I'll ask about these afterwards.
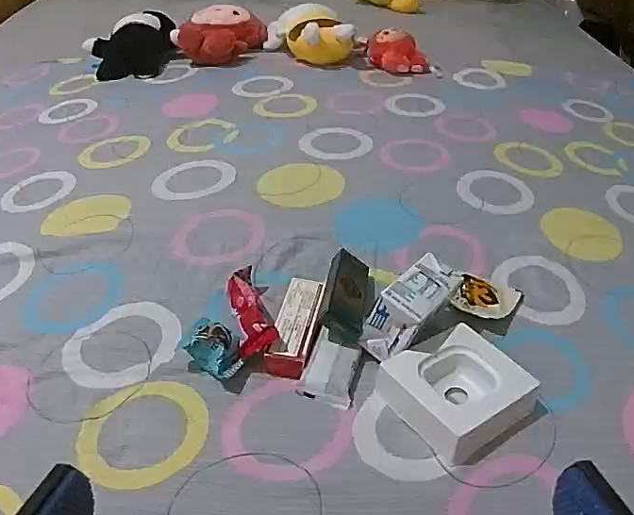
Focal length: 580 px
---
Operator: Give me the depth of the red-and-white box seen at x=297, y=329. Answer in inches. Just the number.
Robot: 19.0
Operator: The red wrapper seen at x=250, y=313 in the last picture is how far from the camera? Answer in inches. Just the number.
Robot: 19.1
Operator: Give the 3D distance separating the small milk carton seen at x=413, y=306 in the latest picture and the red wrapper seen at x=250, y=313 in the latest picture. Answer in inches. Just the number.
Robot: 5.4
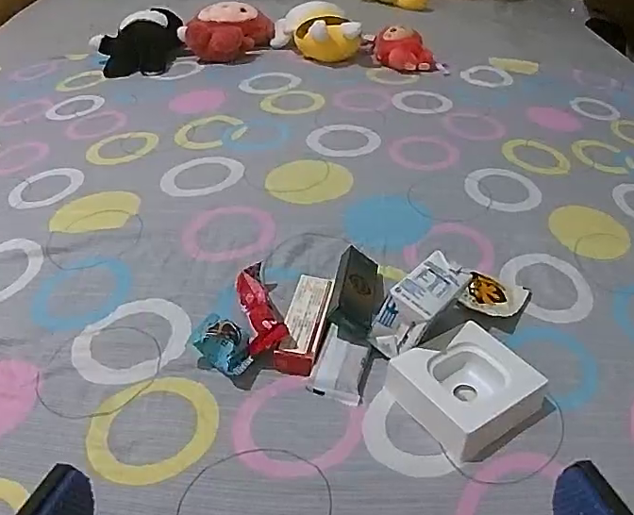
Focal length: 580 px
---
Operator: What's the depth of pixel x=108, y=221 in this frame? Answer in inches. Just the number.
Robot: 25.6
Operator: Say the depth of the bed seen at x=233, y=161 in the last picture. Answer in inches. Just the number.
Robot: 30.1
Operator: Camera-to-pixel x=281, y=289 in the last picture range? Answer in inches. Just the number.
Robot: 22.0
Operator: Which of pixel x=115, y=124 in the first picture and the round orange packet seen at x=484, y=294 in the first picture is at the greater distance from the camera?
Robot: pixel x=115, y=124 in the first picture
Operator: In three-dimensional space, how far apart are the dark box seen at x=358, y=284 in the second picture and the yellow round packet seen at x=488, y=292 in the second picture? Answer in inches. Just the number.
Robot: 5.3
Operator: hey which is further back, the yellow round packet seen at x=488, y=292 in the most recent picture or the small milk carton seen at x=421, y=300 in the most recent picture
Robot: yellow round packet
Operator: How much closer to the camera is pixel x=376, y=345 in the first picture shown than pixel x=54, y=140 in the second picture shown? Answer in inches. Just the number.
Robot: 14.3
